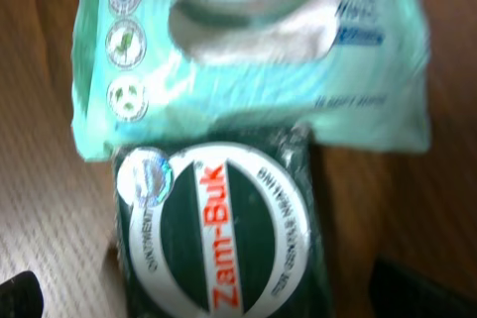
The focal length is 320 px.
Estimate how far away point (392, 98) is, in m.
0.094
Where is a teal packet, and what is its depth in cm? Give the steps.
Location: (166, 87)
Edge pixels: (73, 80), (424, 80)
Span in the image = 424 - 73 = 351 px
True span ≈ 11.2 cm
Depth = focal length · true span / span in the image = 320 · 11.2 / 351 = 10.2 cm
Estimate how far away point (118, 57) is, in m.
0.095
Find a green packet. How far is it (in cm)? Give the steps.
Location: (221, 249)
Edge pixels: (119, 250), (318, 227)
Span in the image = √((318 - 119)² + (250 - 227)²) = 200 px
True span ≈ 6.1 cm
Depth = focal length · true span / span in the image = 320 · 6.1 / 200 = 9.8 cm
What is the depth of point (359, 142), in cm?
10.5
